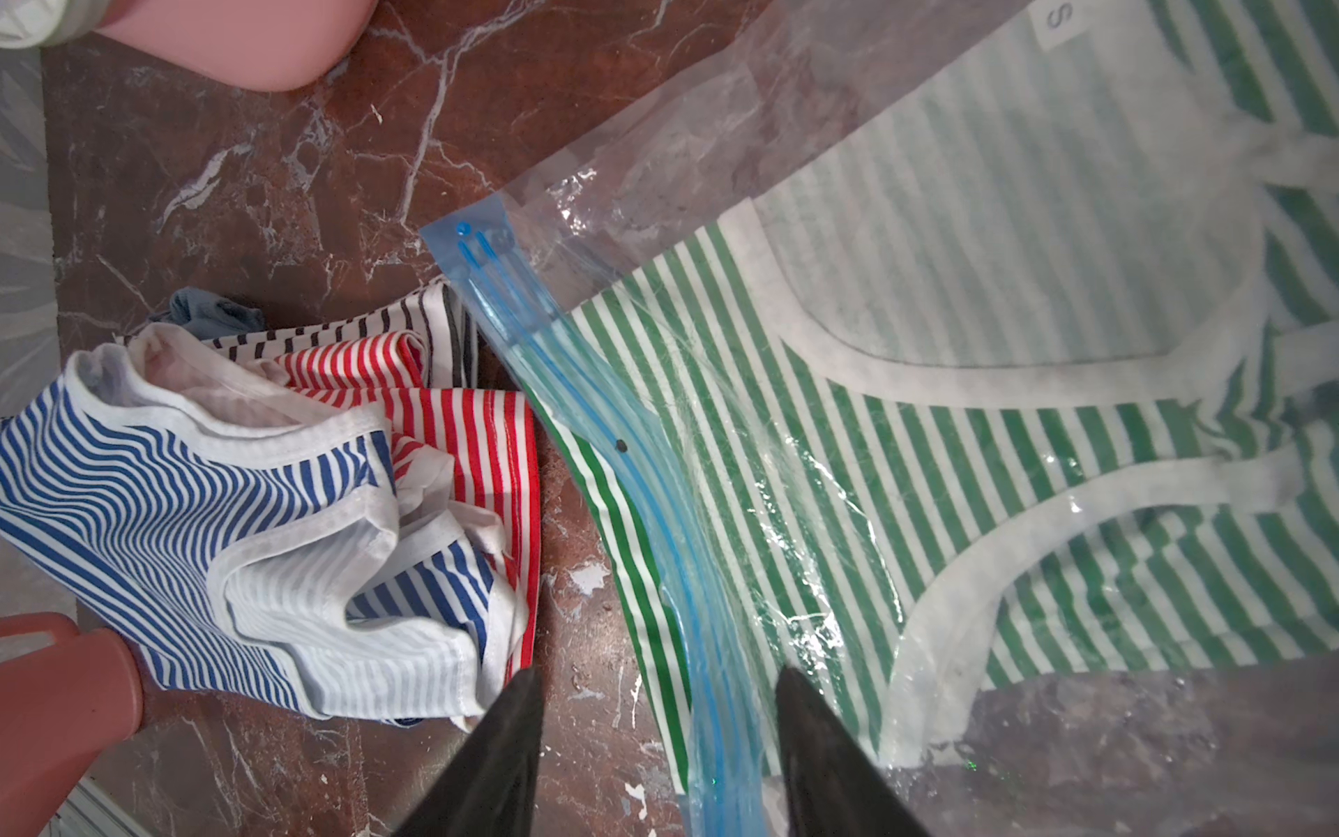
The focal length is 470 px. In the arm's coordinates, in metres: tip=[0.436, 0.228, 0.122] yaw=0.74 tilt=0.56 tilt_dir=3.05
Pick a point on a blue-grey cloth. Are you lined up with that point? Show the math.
Blue-grey cloth: pixel (202, 312)
Spot straight below the gripper: (757, 539)
Error right in the image ≈ -0.346 m
Error up in the image ≈ 0.100 m
Image right, in the arm's axes = (cos(yaw), sin(yaw)) = (cos(0.74), sin(0.74)) = (0.738, 0.674)
Image up, in the arm's axes = (-sin(yaw), cos(yaw)) = (-0.674, 0.738)
Move = error right * image right + error up * image up = -0.346 * (0.738, 0.674) + 0.100 * (-0.674, 0.738) = (-0.323, -0.159) m
New position = tip + move = (0.436, 0.228) + (-0.323, -0.159) = (0.113, 0.069) m
Distance to move = sqrt((-0.323)^2 + (-0.159)^2) = 0.360 m
Lined up (within 0.02 m)? 0.360 >= 0.02, so no
